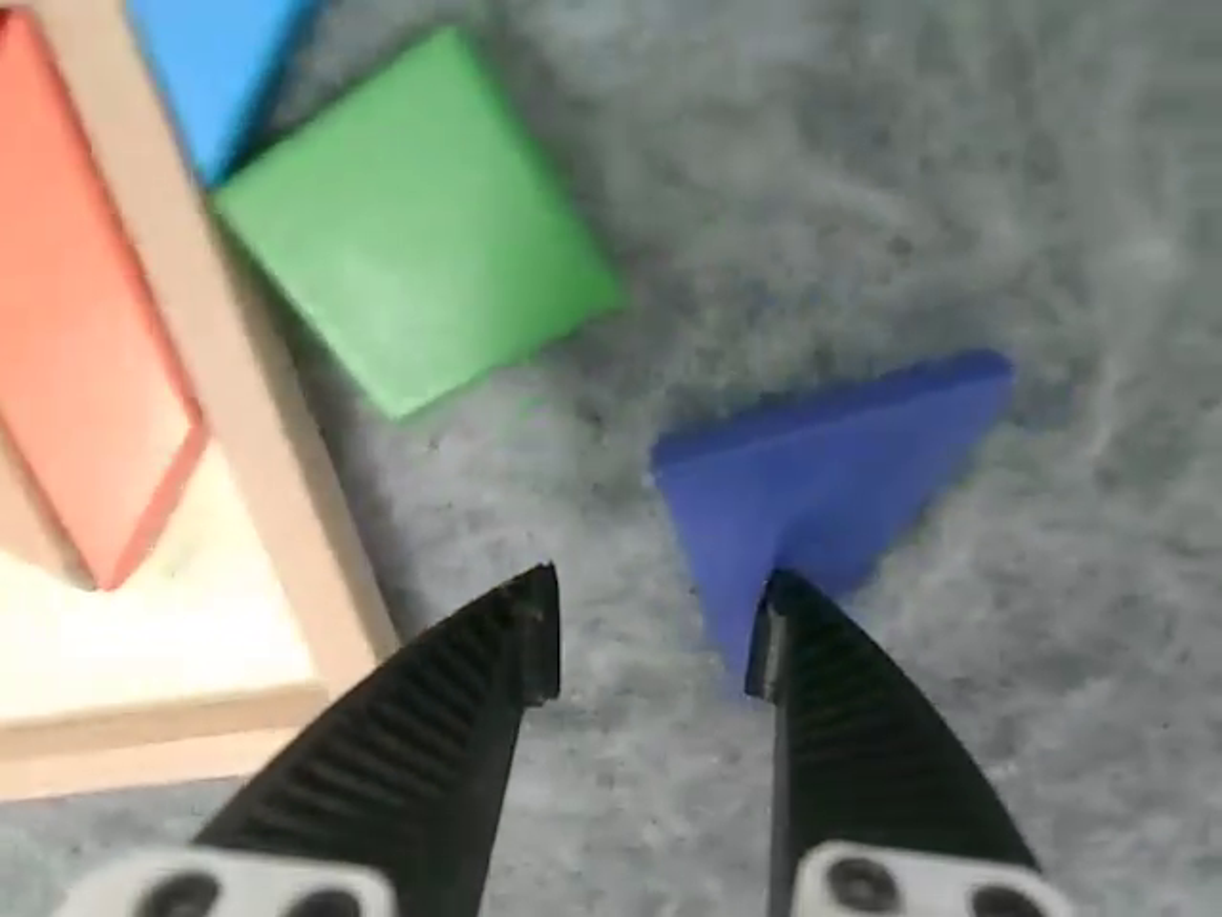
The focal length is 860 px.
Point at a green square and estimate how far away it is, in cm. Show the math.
Location: (417, 216)
Edge pixels: (329, 107), (502, 364)
Size in pixels = √((502 − 329)² + (364 − 107)²) = 310 px
True size ≈ 3.5 cm
Distance from the camera = focal length × true size / size in pixels = 860 × 3.5 / 310 = 9.7 cm
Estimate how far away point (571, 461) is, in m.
0.126
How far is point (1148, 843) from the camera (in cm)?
15.9
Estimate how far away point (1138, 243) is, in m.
0.106
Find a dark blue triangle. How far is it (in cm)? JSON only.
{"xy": [841, 478], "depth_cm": 11.9}
